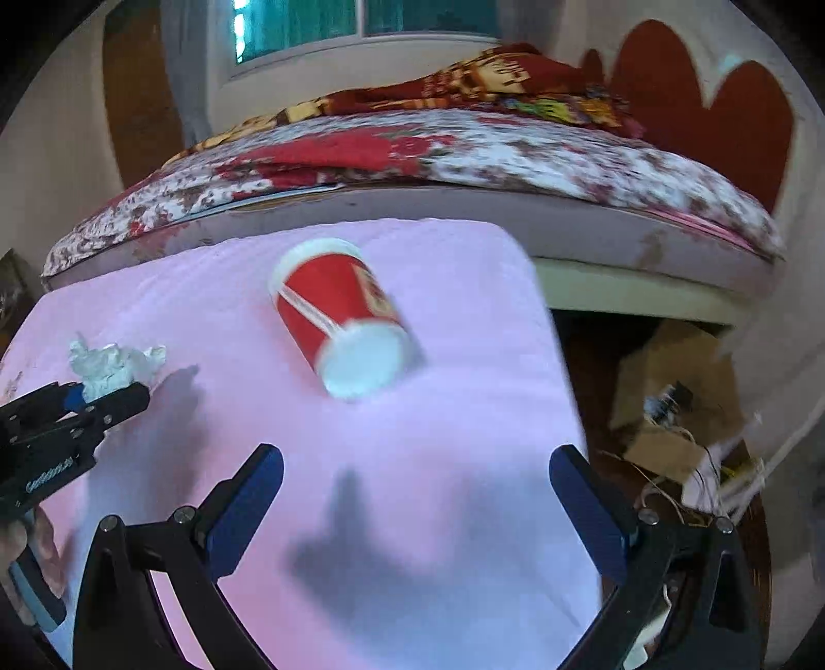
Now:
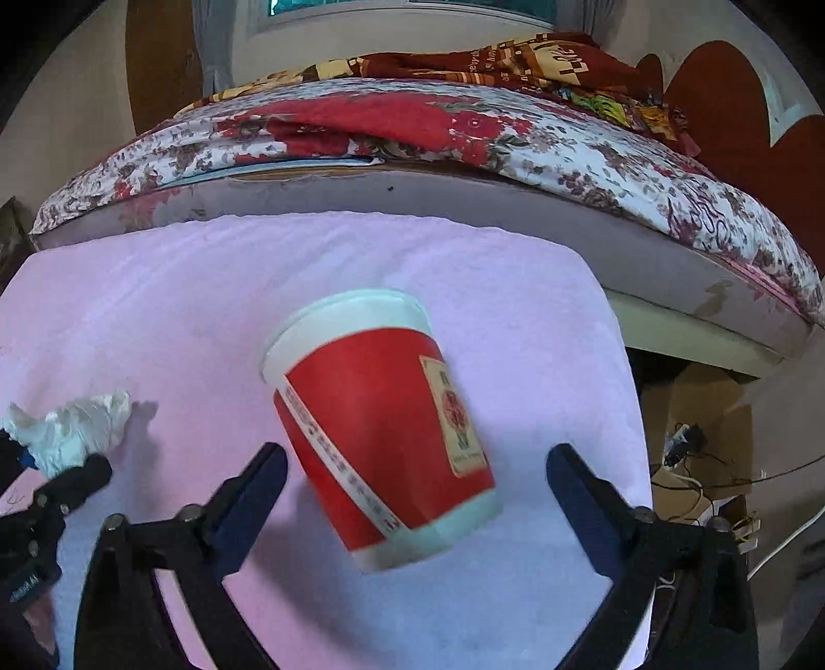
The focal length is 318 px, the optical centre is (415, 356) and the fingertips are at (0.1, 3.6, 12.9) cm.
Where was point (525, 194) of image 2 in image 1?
[453, 191]
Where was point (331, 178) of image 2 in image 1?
[308, 202]
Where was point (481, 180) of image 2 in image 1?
[421, 186]
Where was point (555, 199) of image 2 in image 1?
[477, 190]
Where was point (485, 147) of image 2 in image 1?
[416, 161]
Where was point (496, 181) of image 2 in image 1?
[431, 185]
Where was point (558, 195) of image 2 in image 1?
[478, 186]
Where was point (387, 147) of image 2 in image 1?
[346, 174]
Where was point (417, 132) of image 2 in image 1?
[366, 159]
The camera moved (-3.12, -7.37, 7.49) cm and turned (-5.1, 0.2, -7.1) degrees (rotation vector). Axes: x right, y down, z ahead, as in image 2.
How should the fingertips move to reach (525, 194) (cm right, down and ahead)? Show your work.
In image 1: (453, 191)
Lens distortion: too large to triangulate
Depth by eye ≈ 25.5 cm
Right of the camera ≈ 10.2 cm
Down from the camera ≈ -15.0 cm
Offset = (right, down, depth) - fingertips = (10.2, -15.0, 25.5) - (0.1, 3.6, 12.9) = (10.1, -18.6, 12.6) cm
Between the fingers? no
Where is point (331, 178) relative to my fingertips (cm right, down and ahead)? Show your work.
In image 1: (308, 202)
Lens distortion: too large to triangulate
Depth by eye ≈ 26.7 cm
Right of the camera ≈ -8.2 cm
Down from the camera ≈ -17.4 cm
Offset = (right, down, depth) - fingertips = (-8.2, -17.4, 26.7) - (0.1, 3.6, 12.9) = (-8.3, -21.0, 13.8) cm
Between the fingers? no
